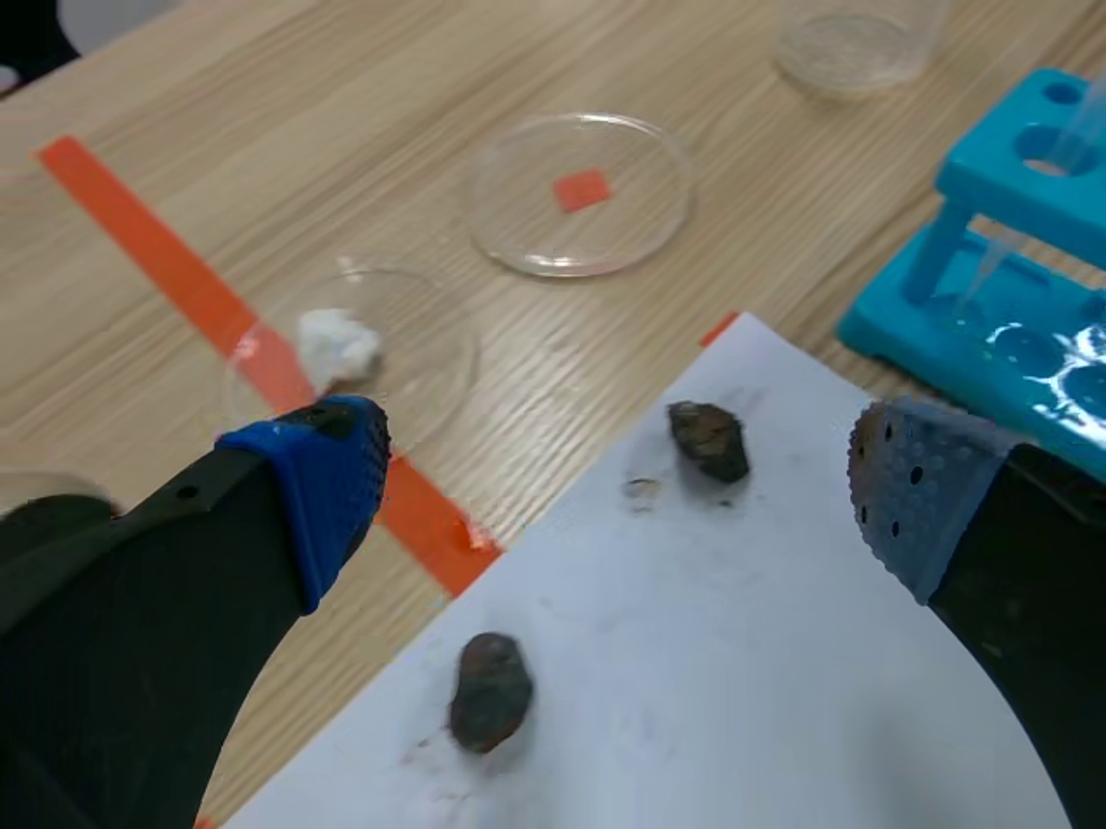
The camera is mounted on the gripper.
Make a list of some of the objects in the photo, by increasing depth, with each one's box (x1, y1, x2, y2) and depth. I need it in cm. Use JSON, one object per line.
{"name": "dark brown rock", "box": [449, 632, 534, 755], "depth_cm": 16.3}
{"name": "white paper sheet", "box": [228, 314, 1068, 829], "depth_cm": 18.0}
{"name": "dark brown rock", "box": [667, 401, 750, 484], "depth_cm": 19.1}
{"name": "blue test tube rack", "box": [838, 69, 1106, 480], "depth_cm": 20.1}
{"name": "orange tape strip", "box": [38, 136, 499, 596], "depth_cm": 20.7}
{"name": "clear petri dish", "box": [0, 468, 112, 518], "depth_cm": 23.0}
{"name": "white cotton ball", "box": [297, 309, 382, 394], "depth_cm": 23.1}
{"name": "clear petri dish", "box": [219, 264, 479, 454], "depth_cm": 23.9}
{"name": "clear petri dish", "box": [467, 112, 691, 276], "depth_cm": 27.6}
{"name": "clear plastic cup", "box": [778, 0, 949, 92], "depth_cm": 29.6}

